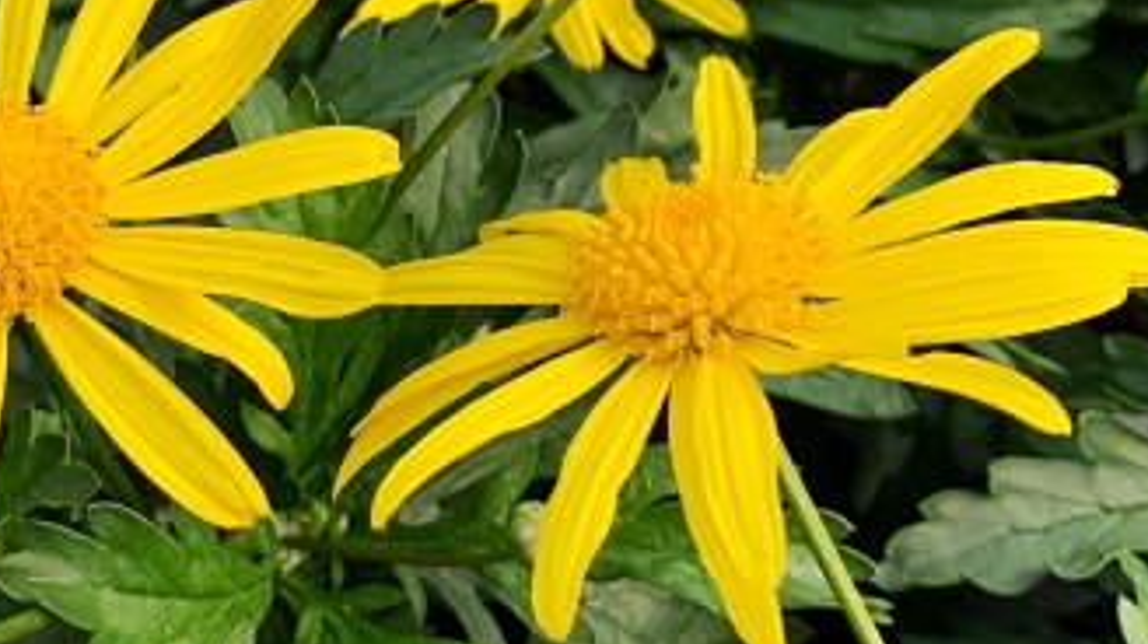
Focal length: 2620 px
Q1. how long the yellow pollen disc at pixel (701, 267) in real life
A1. About 1.7 cm, I think.

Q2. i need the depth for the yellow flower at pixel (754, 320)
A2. Looks like 16.9 cm.

